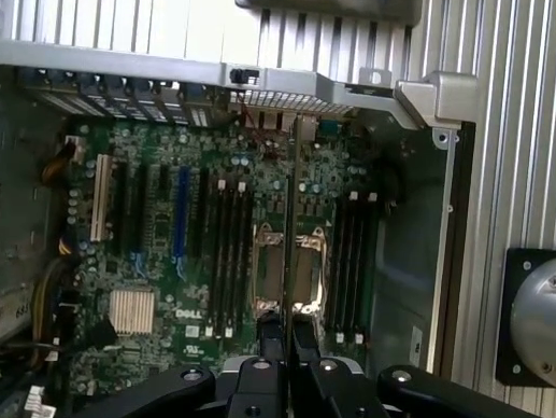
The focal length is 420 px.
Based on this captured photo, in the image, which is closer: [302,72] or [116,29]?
[302,72]

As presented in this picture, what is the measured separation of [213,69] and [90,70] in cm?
8.1

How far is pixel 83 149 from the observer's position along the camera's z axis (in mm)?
403

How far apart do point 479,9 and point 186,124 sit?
35.2cm

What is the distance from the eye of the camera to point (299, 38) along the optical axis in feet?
1.50

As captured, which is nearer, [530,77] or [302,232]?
[302,232]

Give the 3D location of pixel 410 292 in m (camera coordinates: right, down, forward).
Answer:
(0.112, 0.071, 0.367)

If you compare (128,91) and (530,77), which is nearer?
(128,91)

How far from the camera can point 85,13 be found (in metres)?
0.42

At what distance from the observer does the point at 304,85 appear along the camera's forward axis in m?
0.29

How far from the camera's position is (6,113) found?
29.8 centimetres

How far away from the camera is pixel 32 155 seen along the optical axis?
13.57 inches

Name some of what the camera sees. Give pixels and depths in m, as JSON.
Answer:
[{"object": "green motherboard", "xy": [175, 260], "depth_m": 0.424}]

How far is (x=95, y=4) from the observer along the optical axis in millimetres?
426

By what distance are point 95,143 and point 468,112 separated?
33.7 cm

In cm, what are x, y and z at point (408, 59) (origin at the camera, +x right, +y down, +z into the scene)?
(14.2, -16.3, 47.2)

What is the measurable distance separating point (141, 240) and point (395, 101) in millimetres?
272

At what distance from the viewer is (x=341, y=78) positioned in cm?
46.2
